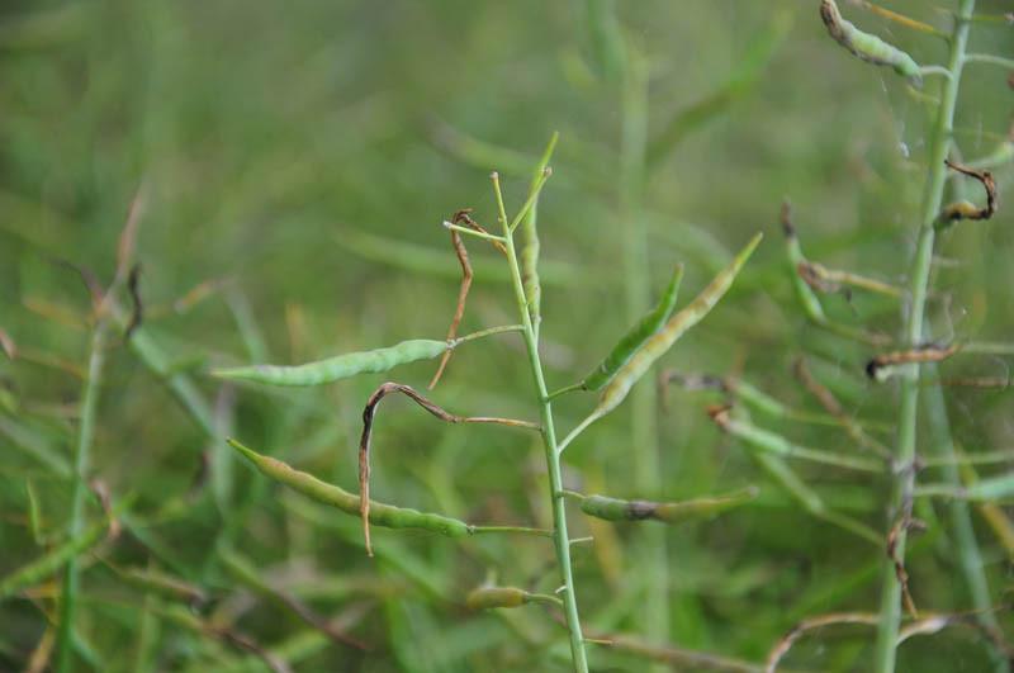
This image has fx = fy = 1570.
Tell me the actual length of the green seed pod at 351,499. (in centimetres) 5.1 cm end to end.
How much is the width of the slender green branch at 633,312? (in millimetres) 8 mm, roughly.
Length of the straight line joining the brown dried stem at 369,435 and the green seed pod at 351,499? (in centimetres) The distance is about 1.6 cm.
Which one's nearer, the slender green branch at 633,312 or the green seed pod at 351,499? It looks like the green seed pod is nearer.
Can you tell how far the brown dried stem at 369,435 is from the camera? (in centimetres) About 31.1 cm from the camera.
